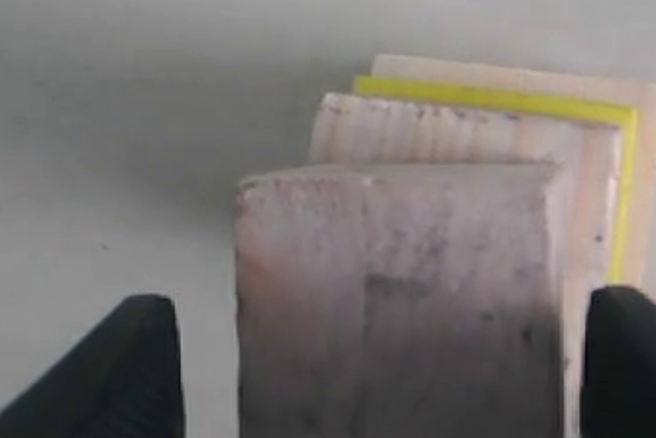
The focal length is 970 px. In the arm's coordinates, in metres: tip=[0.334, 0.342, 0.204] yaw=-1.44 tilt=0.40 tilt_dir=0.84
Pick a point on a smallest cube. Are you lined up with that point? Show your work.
Smallest cube: pixel (401, 338)
Going straight down, the gripper lands at: (383, 366)
Offset right in the picture: about 0.003 m
Offset up in the picture: about 0.004 m
Picture right, in the arm's axes = (cos(yaw), sin(yaw)) = (cos(-1.44), sin(-1.44)) = (0.130, -0.991)
Picture up, in the arm's axes = (-sin(yaw), cos(yaw)) = (0.991, 0.130)
Move = offset right * picture right + offset up * picture up = 0.003 * (0.130, -0.991) + 0.004 * (0.991, 0.130) = (0.004, -0.002) m
New position = tip + move = (0.334, 0.342) + (0.004, -0.002) = (0.338, 0.340) m
Distance to move = sqrt(0.004^2 + (-0.002)^2) = 0.004 m
Lined up (within 0.02 m)? 0.004 < 0.02, so yes
